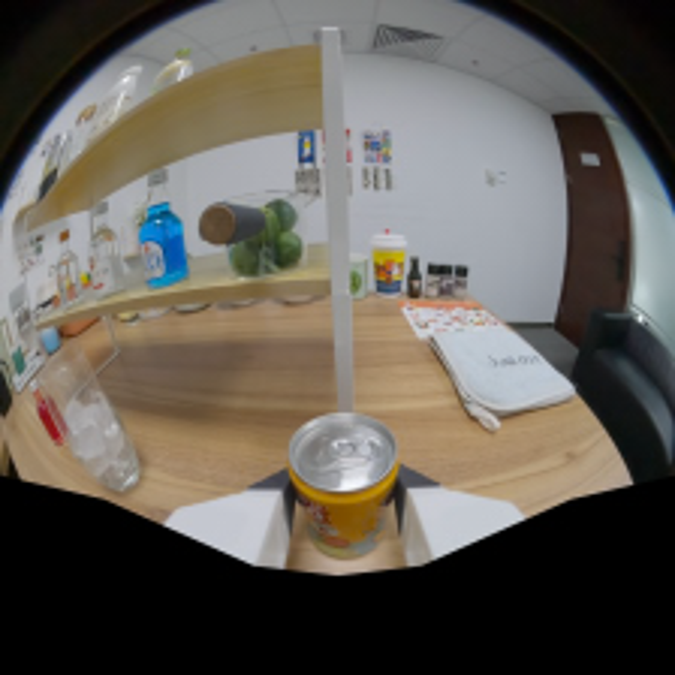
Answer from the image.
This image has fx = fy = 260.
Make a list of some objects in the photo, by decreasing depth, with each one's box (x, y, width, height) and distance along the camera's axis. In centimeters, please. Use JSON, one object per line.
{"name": "small dark bottle", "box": [407, 256, 15, 42], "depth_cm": 59.6}
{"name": "spice jar", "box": [425, 262, 15, 36], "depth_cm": 58.8}
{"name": "spice jar", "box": [440, 265, 15, 30], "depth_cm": 58.5}
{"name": "white cloth pouch", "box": [431, 325, 145, 106], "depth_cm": 29.2}
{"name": "wooden shelf", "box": [36, 244, 295, 84], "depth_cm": 17.6}
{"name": "blue liquid bottle", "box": [139, 169, 51, 120], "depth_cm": 15.9}
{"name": "green lime", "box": [277, 232, 27, 36], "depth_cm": 15.9}
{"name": "clear bowl", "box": [223, 190, 90, 87], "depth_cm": 15.5}
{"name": "green lime", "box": [229, 241, 30, 36], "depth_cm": 15.3}
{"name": "green lime", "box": [265, 199, 33, 33], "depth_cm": 15.1}
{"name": "green lime", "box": [250, 208, 30, 39], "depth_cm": 14.6}

